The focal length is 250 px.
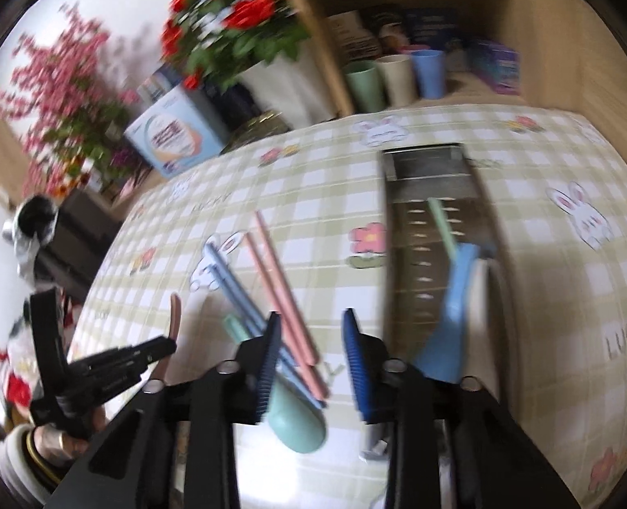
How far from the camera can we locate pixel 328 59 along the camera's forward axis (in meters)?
0.331

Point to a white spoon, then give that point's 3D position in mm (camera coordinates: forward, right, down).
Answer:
(484, 299), at (154, 127, 32)

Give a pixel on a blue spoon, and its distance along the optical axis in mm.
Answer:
[450, 315], 160 mm

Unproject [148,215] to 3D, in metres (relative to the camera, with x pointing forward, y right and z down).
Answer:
(0.532, -0.411, -0.099)

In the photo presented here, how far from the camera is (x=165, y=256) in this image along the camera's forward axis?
15.13 inches

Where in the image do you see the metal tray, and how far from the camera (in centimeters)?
(401, 274), 21.4 centimeters

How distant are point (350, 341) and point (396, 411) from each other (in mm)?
39

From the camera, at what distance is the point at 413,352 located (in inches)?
6.82

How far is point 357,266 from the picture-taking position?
23.7 cm

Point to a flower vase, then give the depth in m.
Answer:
(274, 90), 0.406 m

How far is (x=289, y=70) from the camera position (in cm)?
36.0

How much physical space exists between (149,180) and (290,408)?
1.020 m

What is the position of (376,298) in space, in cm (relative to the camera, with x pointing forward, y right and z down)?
(21.1, 5.4, 3.8)

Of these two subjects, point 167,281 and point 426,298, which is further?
point 167,281

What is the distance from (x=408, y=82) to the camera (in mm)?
390

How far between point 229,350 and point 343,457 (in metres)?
0.151

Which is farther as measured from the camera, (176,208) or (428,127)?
(176,208)

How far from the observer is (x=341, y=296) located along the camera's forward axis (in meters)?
0.225

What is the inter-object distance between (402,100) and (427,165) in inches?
10.85

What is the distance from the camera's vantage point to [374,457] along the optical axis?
10.7cm

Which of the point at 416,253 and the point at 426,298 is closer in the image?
the point at 426,298
